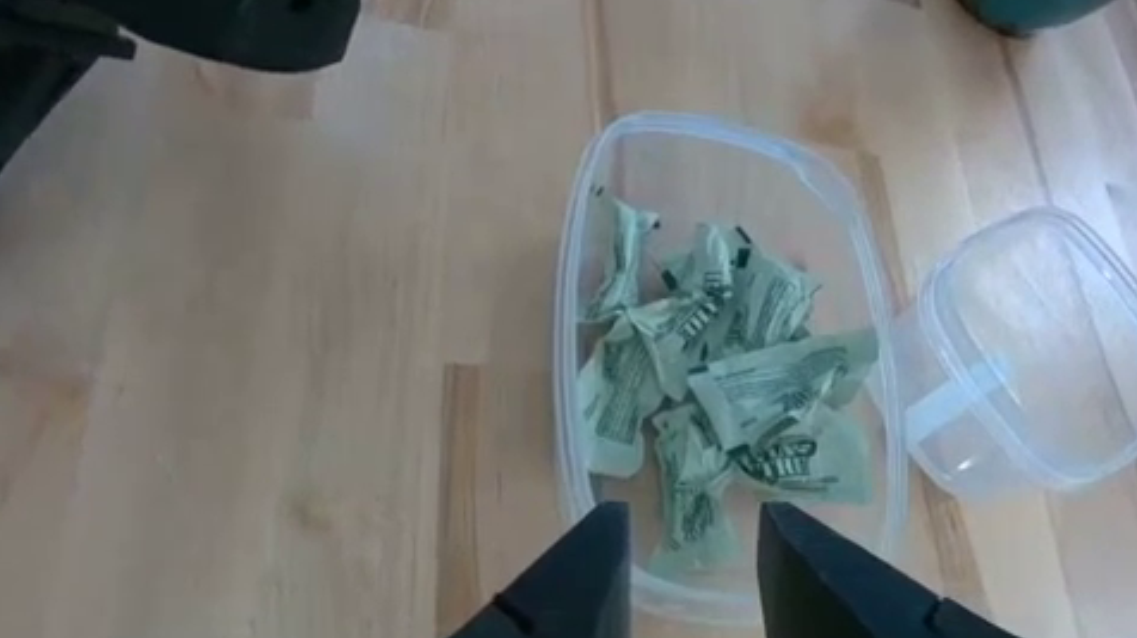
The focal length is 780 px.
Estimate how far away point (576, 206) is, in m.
0.206
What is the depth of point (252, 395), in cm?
20.9
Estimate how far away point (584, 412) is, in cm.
23.1
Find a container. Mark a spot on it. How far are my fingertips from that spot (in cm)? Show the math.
Where the fingertips would meet: at (715, 544), depth ≈ 10.9 cm
Container: at (1042, 383), depth ≈ 30.9 cm
Forward = object depth − fingertip depth = 30.9 − 10.9 = 20.0 cm
Right of the fingertips ≈ 15.0 cm
Down from the fingertips ≈ -2.9 cm
Straight-line distance = √(forward² + right² + down²) = √(20.0² + 15.0² + (-2.9)²) = 25.2 cm
